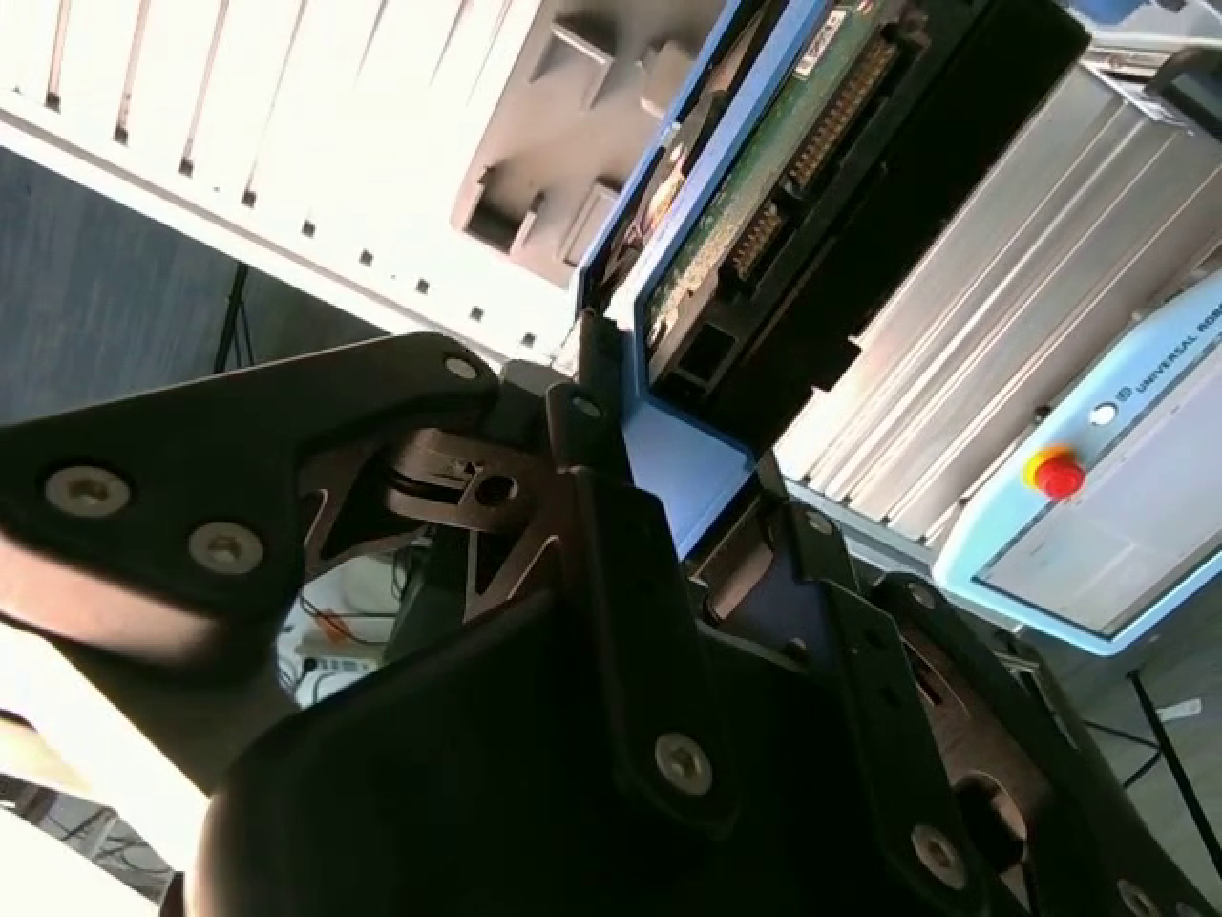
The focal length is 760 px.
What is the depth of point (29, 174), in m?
1.245
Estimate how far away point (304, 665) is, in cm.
164.0
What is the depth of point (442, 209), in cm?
48.3
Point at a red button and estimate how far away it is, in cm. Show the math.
Location: (1058, 476)
Edge pixels: (1039, 490), (1077, 465)
Apparent size = √((1077 − 1039)² + (490 − 465)²) = 45 px
Actual size ≈ 2.9 cm
Distance from the camera = focal length × actual size / apparent size = 760 × 2.9 / 45 = 49.0 cm
